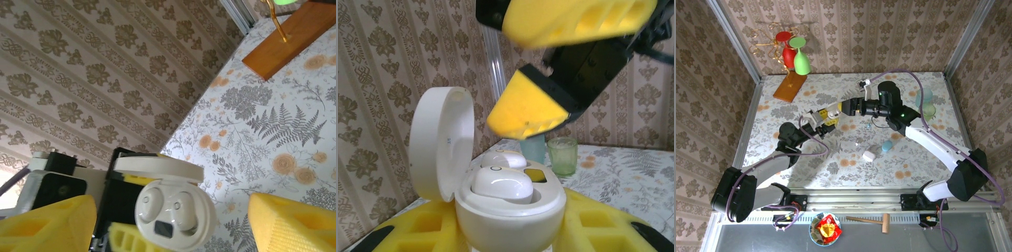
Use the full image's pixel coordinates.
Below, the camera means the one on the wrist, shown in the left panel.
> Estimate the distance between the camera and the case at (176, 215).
approx. 4.9in
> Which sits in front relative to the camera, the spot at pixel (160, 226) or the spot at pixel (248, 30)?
the spot at pixel (160, 226)
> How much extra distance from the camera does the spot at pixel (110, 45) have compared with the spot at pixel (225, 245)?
approx. 8.6in
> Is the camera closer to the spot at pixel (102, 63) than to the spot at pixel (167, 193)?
no
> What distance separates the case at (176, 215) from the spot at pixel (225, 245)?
approx. 12.6in
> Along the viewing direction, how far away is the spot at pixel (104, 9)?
approx. 22.1in
